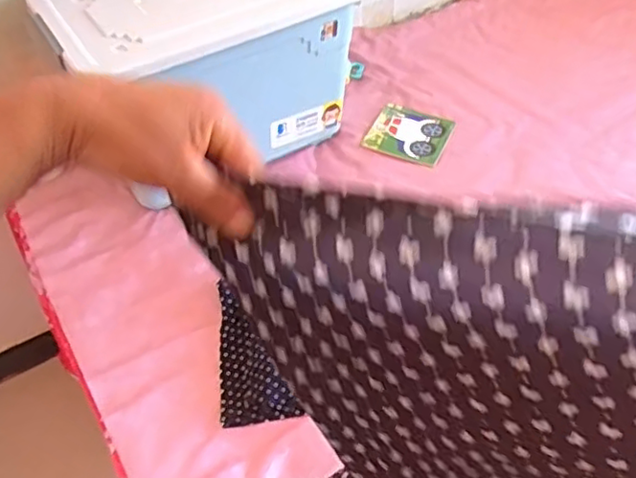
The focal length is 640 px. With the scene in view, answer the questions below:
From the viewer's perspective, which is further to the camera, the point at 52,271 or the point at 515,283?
the point at 52,271

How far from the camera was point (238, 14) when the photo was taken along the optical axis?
1.052 meters

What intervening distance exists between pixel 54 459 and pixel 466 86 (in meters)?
1.234

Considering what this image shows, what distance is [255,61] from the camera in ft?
3.365

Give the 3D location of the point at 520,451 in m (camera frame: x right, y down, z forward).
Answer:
(0.116, 0.122, 0.378)

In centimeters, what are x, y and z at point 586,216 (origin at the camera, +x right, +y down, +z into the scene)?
(10.5, -0.9, 25.5)

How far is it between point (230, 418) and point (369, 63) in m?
0.895

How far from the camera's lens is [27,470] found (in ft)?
4.766

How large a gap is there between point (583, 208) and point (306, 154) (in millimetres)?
986

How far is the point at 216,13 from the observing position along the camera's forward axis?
3.447 ft

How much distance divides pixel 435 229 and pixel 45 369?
5.038 ft

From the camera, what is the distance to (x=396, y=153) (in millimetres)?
1222

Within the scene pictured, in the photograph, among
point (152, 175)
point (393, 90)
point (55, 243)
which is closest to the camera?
point (152, 175)

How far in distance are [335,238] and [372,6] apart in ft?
4.387

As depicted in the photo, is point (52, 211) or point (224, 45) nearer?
point (224, 45)

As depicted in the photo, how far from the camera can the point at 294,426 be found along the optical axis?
2.740ft

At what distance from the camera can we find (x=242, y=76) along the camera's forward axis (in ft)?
3.372

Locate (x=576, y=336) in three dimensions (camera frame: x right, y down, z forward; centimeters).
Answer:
(11.1, 4.2, 28.4)

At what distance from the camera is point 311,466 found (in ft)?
2.630

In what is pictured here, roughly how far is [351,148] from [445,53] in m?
0.404

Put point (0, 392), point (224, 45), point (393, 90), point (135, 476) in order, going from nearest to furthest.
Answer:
point (135, 476) < point (224, 45) < point (393, 90) < point (0, 392)

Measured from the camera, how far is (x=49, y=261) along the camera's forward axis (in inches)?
42.56
